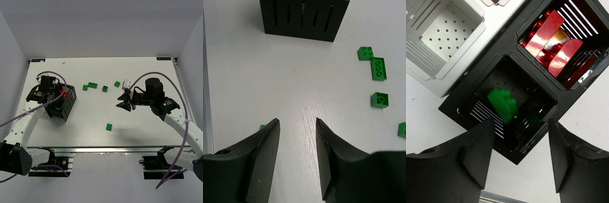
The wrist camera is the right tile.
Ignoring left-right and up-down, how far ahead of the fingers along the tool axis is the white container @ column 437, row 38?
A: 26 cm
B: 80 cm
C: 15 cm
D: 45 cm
C
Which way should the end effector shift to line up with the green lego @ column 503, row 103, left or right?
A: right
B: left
B
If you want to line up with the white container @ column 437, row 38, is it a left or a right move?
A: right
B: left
B
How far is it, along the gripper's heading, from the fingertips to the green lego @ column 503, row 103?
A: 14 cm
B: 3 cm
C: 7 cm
C
